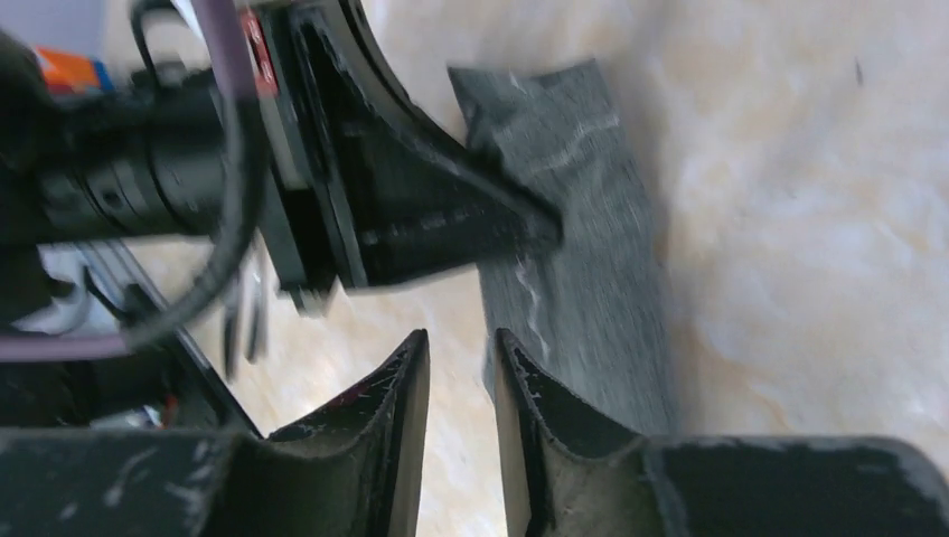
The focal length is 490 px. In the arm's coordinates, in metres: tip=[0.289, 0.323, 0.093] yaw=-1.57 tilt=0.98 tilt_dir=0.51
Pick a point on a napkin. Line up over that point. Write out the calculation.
Napkin: at (581, 280)
Going straight down, the gripper lands at: (551, 315)
Gap right in the picture ≈ 0.012 m
Gap up in the picture ≈ 0.015 m
Picture right, in the arm's axes = (cos(yaw), sin(yaw)) = (cos(-1.57), sin(-1.57)) = (0.001, -1.000)
Picture up, in the arm's axes = (-sin(yaw), cos(yaw)) = (1.000, 0.001)
Move = gap right * picture right + gap up * picture up = 0.012 * (0.001, -1.000) + 0.015 * (1.000, 0.001) = (0.015, -0.012) m
New position = tip + move = (0.289, 0.323) + (0.015, -0.012) = (0.304, 0.311) m
Distance to move = sqrt(0.015^2 + (-0.012)^2) = 0.019 m
Already lined up (within 0.02 m)? 0.019 < 0.02, so yes
